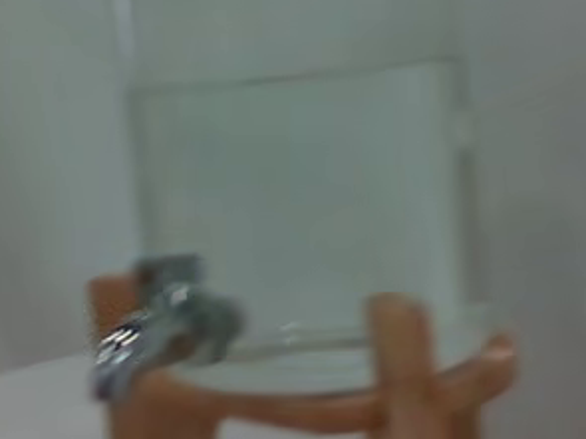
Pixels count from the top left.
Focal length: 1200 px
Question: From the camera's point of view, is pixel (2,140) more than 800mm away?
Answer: yep

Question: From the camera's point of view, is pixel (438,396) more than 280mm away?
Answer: yep

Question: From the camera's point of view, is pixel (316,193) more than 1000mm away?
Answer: nope

